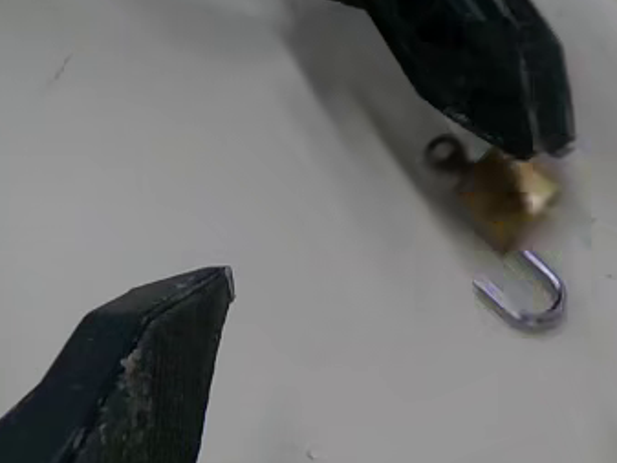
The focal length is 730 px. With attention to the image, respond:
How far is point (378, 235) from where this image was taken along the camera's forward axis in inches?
8.16

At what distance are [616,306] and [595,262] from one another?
1.5cm

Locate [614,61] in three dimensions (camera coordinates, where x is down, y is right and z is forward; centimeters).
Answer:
(-6.2, 11.1, 24.9)

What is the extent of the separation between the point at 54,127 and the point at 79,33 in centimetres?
4.2

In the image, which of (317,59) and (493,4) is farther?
(317,59)

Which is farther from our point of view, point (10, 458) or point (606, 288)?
point (606, 288)

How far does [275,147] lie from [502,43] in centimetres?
8.3

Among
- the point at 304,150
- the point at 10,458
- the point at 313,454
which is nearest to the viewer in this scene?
the point at 10,458

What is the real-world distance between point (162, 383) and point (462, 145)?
16.3 cm

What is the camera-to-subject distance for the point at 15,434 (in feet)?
0.216

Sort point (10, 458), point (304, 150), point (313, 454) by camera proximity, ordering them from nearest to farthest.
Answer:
point (10, 458) → point (313, 454) → point (304, 150)

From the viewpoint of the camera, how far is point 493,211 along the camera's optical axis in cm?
20.3

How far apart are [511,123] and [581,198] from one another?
2.05 inches

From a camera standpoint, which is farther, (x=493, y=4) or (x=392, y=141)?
(x=392, y=141)

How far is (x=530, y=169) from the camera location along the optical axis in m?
0.212

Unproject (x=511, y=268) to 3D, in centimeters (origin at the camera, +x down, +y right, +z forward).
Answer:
(1.0, 5.8, 20.0)

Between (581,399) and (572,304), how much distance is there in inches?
1.09

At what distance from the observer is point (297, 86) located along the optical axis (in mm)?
241

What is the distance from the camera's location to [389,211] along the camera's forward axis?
0.212 meters

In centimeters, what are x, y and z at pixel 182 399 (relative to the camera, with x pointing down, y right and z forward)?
(1.9, -1.4, 8.6)

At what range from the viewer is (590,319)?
0.191 metres

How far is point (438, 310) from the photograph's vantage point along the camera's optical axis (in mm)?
193

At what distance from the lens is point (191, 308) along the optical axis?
0.090 meters
